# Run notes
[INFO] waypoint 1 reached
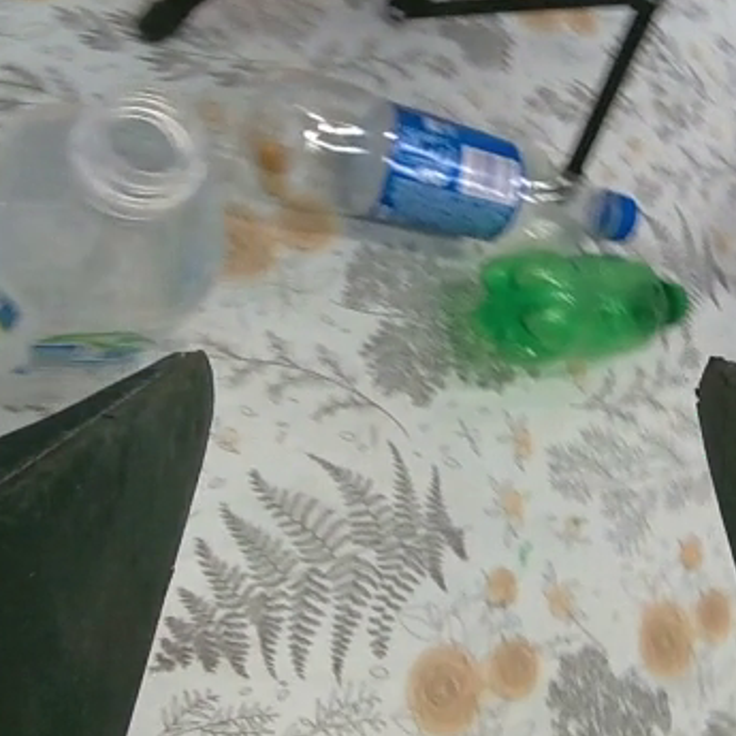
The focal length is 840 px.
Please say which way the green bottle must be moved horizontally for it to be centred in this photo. Left
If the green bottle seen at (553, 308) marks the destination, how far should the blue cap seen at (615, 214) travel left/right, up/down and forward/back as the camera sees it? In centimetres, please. Left 4.4 cm, then down 5.2 cm, then back 7.5 cm
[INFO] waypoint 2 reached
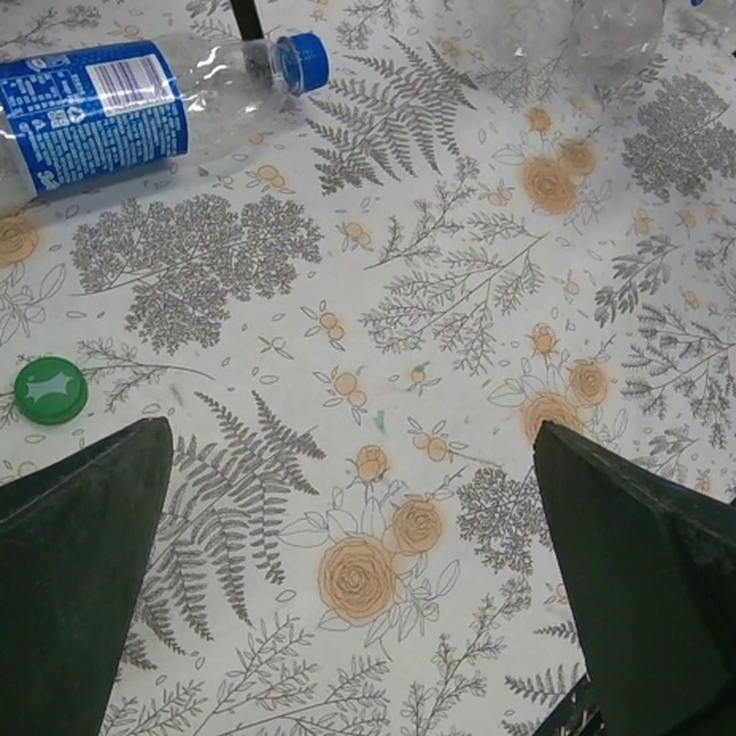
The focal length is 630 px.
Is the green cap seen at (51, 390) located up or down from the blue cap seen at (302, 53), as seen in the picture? Down
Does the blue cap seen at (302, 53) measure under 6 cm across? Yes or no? Yes
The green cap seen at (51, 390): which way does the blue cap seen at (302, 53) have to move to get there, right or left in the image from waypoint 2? Left
